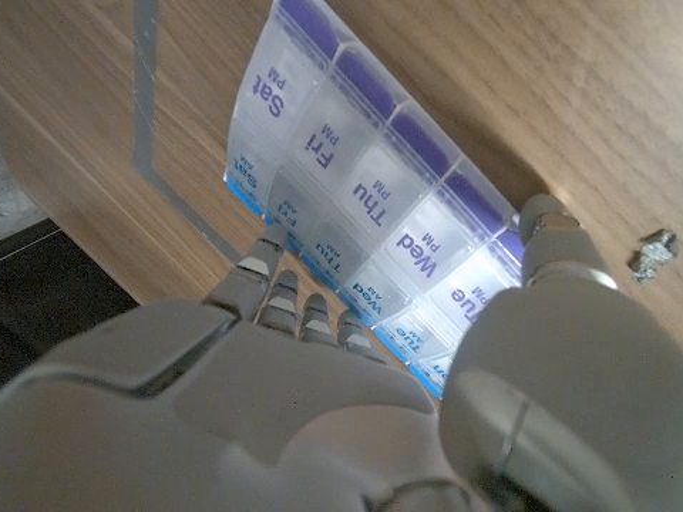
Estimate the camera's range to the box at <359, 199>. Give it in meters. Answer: 0.147 m.
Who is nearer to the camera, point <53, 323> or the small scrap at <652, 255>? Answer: The small scrap at <652, 255>.
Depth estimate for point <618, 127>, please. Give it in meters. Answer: 0.102 m.
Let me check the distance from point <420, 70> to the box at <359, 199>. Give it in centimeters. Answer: 5.5 cm.
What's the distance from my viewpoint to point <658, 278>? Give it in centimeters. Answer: 11.5 cm.
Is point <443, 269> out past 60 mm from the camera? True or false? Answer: True.
